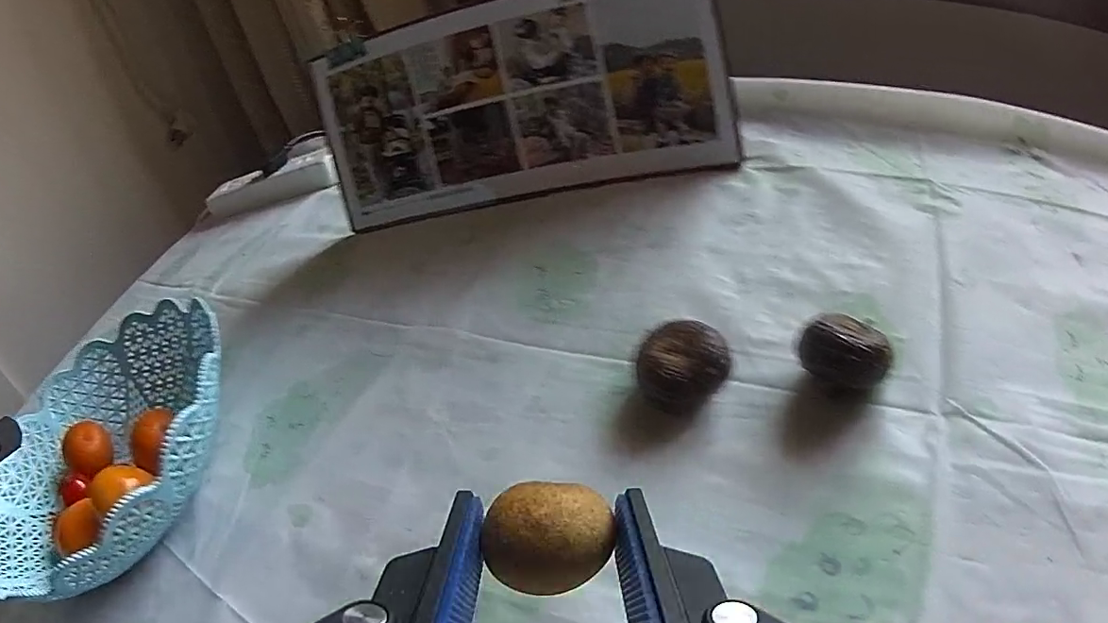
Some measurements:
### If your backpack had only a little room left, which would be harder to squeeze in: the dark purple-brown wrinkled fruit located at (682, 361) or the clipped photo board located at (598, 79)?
The clipped photo board.

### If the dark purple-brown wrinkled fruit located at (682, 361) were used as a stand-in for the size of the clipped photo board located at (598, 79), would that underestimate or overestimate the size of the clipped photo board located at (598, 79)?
Underestimate.

